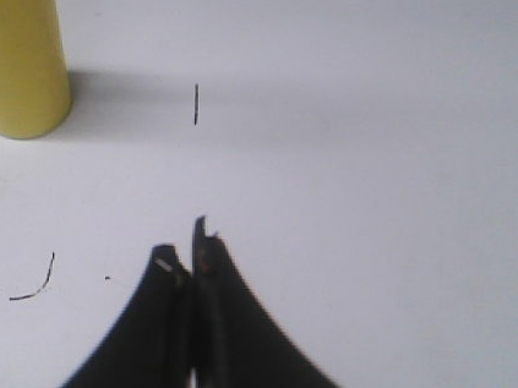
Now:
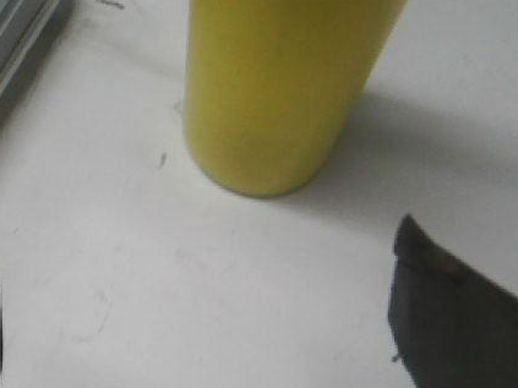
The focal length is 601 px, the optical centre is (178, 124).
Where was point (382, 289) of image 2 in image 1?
[107, 166]
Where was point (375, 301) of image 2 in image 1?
[103, 173]
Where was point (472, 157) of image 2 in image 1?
[151, 92]
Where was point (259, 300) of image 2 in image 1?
[39, 189]
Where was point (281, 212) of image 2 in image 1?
[46, 143]
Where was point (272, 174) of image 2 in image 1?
[31, 119]
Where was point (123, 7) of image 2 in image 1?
out of view
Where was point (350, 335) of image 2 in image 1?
[92, 192]
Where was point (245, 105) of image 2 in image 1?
out of view
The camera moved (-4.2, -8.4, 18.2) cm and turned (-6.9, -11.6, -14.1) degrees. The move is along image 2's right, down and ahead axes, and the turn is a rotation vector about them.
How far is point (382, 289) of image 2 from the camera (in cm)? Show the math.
In image 1: (107, 166)
Lens distortion: small
Without the rotation = (107, 166) rotated by (6.9, 11.6, 14.1) degrees = (229, 90)
Parallax in y = 90 - 289 = -199 px
Pixels from centre = 90 - 124 = -34 px
Depth = (focal length * move down - pixels from centre * move ahead) / parallax = (601 * (-8.4) - (-34) * 18.2) / (-199) = (-5048.4 - (-618.8)) / (-199) = -4429.6 / (-199) = 22.3 cm
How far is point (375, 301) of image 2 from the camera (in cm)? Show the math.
In image 1: (103, 173)
Lens distortion: small
Without the rotation = (103, 173) rotated by (6.9, 11.6, 14.1) degrees = (223, 96)
Parallax in y = 96 - 301 = -205 px
Pixels from centre = 96 - 124 = -28 px
Depth = (focal length * move down - pixels from centre * move ahead) / parallax = (601 * (-8.4) - (-28) * 18.2) / (-205) = (-5048.4 - (-509.6)) / (-205) = -4538.8 / (-205) = 22.1 cm
